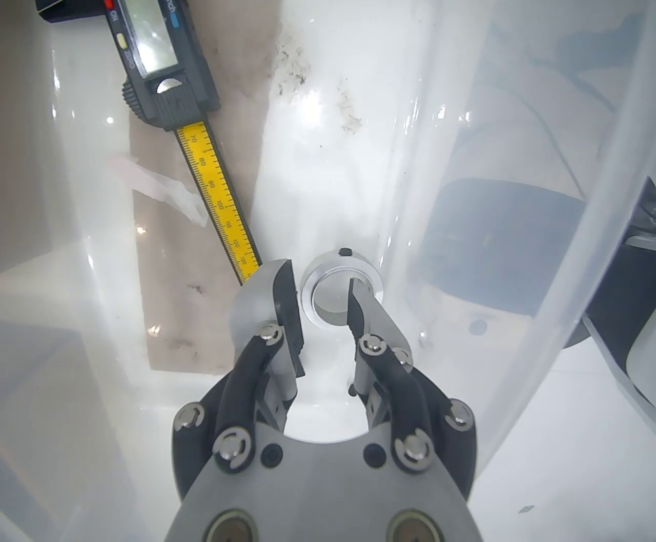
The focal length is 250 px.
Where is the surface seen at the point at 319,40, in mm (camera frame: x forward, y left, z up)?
(104, 2, 108)

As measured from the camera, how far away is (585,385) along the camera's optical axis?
1341 mm

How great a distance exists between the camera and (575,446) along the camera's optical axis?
164.5cm

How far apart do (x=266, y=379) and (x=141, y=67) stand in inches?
4.98

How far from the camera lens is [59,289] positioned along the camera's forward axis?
0.445ft

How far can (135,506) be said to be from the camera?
9.28 inches

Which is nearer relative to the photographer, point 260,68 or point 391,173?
point 260,68

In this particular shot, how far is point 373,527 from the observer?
0.152 ft

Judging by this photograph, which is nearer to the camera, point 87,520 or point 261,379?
point 261,379

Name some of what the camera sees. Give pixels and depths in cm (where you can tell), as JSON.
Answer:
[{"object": "black digital caliper", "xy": [169, 76], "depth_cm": 8.9}, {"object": "clear plastic bin", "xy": [539, 256]}, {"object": "silver metal ring", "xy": [333, 258]}]

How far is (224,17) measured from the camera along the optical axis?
96mm

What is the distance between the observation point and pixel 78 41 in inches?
3.59

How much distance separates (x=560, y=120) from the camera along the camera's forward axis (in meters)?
0.127

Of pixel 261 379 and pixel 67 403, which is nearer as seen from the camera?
pixel 261 379

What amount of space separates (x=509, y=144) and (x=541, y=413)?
193.8 cm

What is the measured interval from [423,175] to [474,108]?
0.041m

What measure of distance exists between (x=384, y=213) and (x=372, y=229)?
11mm

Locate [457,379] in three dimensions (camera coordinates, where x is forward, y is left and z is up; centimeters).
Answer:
(20.4, -11.3, -8.2)
